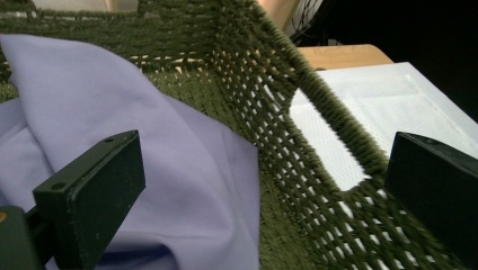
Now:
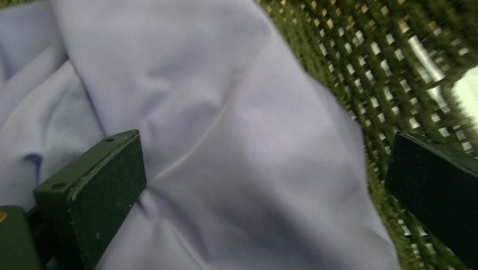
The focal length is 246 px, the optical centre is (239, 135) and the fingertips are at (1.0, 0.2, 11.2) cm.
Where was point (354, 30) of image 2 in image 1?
[241, 83]
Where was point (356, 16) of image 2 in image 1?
[240, 74]
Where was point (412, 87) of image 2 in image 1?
[272, 116]
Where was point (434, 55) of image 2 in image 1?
[275, 95]
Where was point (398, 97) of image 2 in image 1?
[269, 124]
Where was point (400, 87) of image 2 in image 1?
[268, 117]
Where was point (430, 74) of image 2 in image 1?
[277, 106]
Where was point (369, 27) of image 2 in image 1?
[247, 80]
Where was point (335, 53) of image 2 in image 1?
[236, 99]
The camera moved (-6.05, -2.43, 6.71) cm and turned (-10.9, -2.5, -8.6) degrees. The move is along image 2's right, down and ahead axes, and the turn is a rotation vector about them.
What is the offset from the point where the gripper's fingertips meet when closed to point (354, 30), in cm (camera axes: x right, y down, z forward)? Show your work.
In image 1: (241, 83)
Lens distortion: small
Corrected for the turn = (241, 83) rotated by (10.9, 2.5, 8.6) degrees = (264, 33)
Shift in x = 264 − 354 = -90 px
Pixels from centre = 264 − 239 = 25 px
Depth = (focal length × move right − pixels from centre × move ahead) ÷ shift = (246 × (-6.05) − 25 × 6.71) ÷ (-90) = (-1488.3 − 167.75) ÷ (-90) = -1656.05 ÷ (-90) = 18.4 cm
Right of the camera = (x − centre x) × depth ÷ focal length = (354 − 239) × 18.4 ÷ 246 = 8.6 cm
Down from the camera = (y − centre y) × depth ÷ focal length = (30 − 135) × 18.4 ÷ 246 = -7.9 cm
From the fingertips = (right, down, depth) − fingertips = (8.6, -7.9, 18.4) − (1.0, 0.2, 11.2) = (7.6, -8.1, 7.2) cm
Between the fingers? no
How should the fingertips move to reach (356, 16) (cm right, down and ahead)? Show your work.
In image 1: (240, 74)
Lens distortion: small
Corrected for the turn = (240, 74) rotated by (10.9, 2.5, 8.6) degrees = (265, 23)
Shift in x = 265 − 356 = -91 px
Pixels from centre = 265 − 239 = 26 px
Depth = (focal length × move right − pixels from centre × move ahead) ÷ shift = (246 × (-6.05) − 26 × 6.71) ÷ (-91) = (-1488.3 − 174.46) ÷ (-91) = -1662.76 ÷ (-91) = 18.3 cm
Right of the camera ≈ 8.8 cm
Down from the camera ≈ -8.9 cm
From the fingertips = (right, down, depth) − fingertips = (8.8, -8.9, 18.3) − (1.0, 0.2, 11.2) = (7.8, -9.1, 7.1) cm
Between the fingers? no
